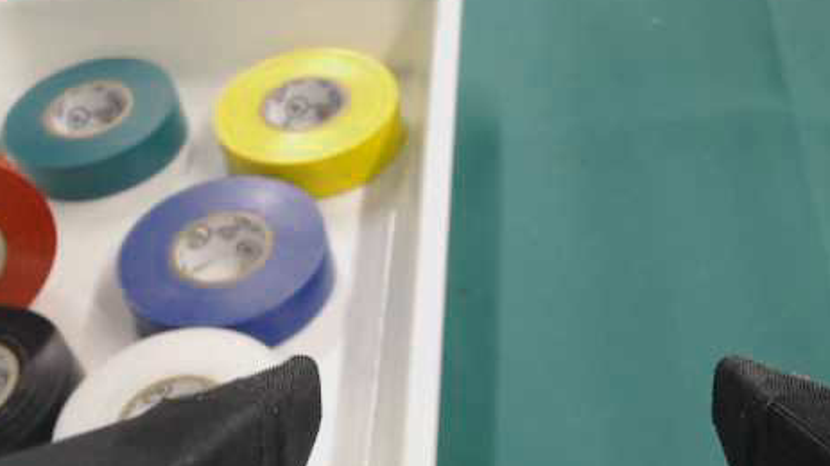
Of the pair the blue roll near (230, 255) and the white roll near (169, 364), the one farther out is the blue roll.
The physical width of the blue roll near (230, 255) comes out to 76 millimeters.
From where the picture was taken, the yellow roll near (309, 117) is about 458 millimeters away.
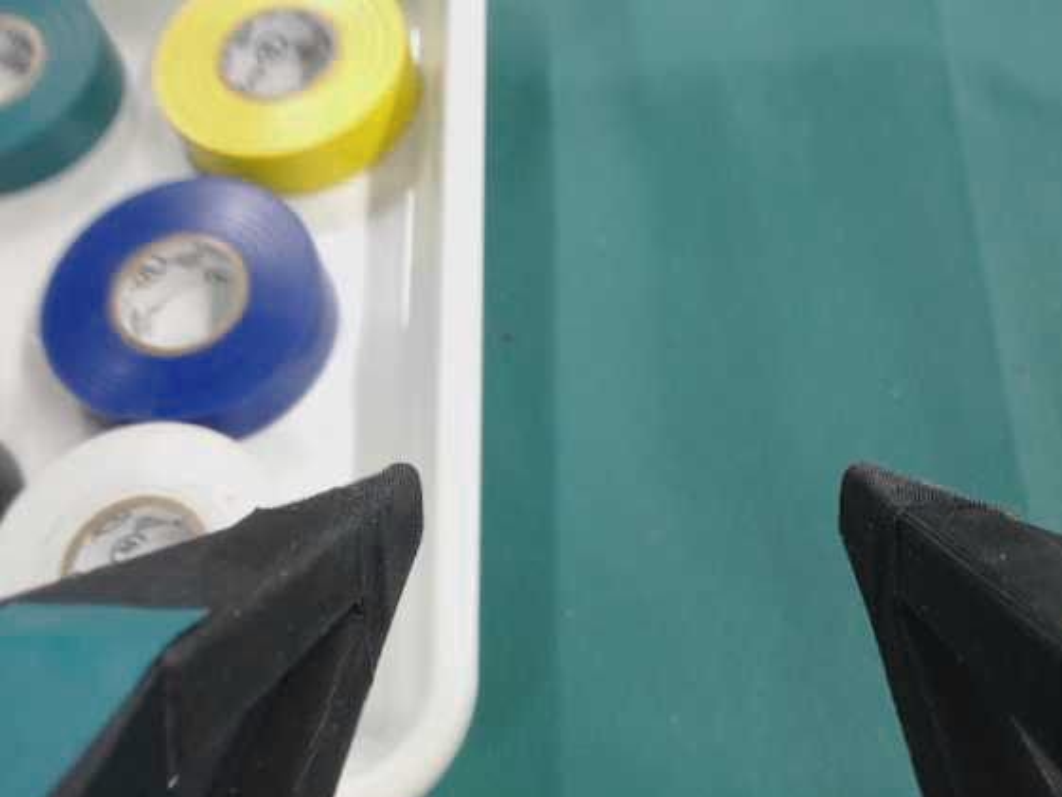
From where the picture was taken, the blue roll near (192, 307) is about 334 millimeters away.
